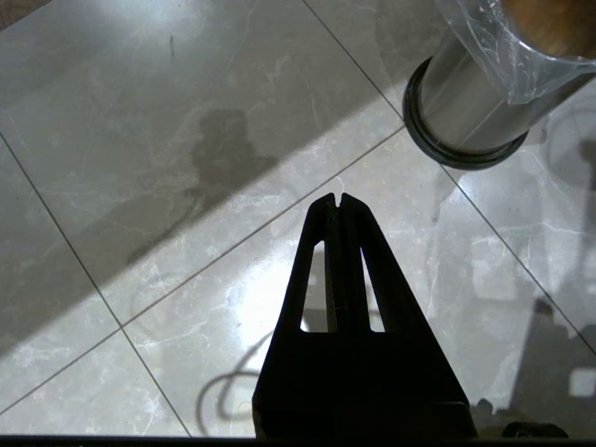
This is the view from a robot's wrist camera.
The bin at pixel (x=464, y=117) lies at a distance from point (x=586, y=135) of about 0.305 m.
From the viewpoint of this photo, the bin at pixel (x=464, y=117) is 0.617 m away.
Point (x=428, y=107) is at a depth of 0.687 m.
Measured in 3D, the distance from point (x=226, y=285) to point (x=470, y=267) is 0.418 m.
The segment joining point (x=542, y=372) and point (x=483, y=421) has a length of 0.133 m.
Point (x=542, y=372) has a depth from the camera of 0.658 m.
